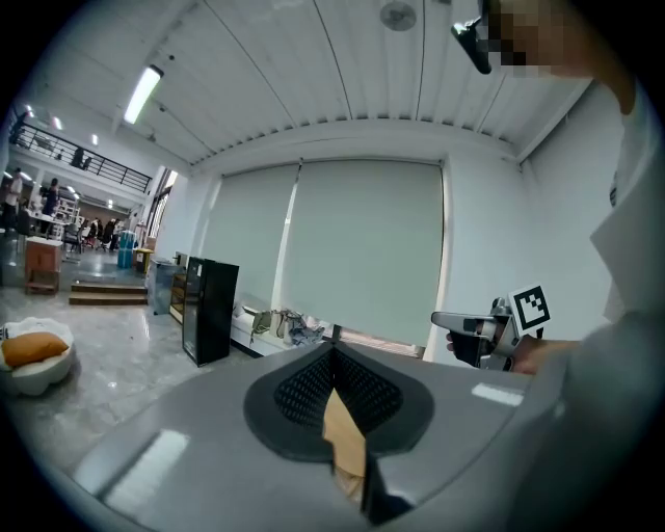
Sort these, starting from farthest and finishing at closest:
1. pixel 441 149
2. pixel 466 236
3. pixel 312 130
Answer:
1. pixel 312 130
2. pixel 441 149
3. pixel 466 236

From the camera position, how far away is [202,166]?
92.43 inches

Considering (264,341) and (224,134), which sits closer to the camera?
(264,341)

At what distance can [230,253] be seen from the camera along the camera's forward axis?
2.169 m

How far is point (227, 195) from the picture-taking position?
2378mm

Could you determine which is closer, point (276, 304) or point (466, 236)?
point (466, 236)

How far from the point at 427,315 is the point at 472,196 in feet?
4.054

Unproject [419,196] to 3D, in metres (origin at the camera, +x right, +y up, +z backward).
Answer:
(0.931, 0.727, -1.463)

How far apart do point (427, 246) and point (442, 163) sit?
3.391ft

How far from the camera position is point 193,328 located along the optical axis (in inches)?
45.46

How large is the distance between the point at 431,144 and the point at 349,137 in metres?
0.919

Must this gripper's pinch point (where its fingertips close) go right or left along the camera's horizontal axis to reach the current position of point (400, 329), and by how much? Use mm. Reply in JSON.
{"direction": "right", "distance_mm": 660}

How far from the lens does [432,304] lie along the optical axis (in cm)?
132.2

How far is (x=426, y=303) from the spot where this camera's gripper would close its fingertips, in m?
1.558

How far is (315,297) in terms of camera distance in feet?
5.551

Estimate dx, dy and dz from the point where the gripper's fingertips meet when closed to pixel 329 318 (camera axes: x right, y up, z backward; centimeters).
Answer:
(-2.9, -51.9, -150.8)

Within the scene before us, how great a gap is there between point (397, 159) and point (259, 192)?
1.967 m

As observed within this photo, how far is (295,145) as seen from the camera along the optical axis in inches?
68.40

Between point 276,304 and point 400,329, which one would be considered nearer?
point 400,329

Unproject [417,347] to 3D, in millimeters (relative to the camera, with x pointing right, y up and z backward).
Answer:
(945, -917, -1491)

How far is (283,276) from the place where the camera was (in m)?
1.845

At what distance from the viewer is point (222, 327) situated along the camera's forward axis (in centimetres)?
141.6

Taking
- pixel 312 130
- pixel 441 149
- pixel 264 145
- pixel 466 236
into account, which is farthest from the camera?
pixel 264 145

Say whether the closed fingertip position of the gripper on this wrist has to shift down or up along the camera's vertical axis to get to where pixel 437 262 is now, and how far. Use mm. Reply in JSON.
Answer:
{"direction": "up", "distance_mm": 79}

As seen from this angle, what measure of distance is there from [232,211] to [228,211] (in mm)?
121

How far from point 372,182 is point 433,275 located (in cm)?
120.6

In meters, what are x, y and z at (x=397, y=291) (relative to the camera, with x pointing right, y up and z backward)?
(0.637, -0.258, -1.442)
